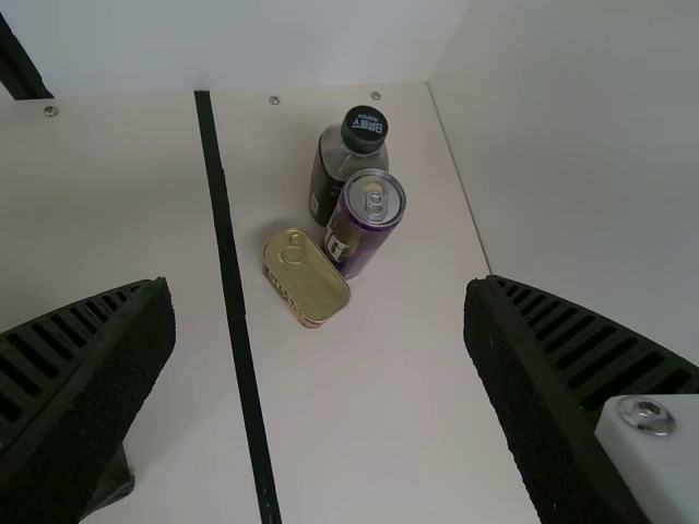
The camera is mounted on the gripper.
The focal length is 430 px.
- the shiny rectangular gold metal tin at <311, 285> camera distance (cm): 43.4
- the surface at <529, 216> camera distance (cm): 46.6
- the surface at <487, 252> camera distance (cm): 54.7
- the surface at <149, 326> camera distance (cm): 9.6
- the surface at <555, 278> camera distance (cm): 44.3
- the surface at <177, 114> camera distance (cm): 52.0
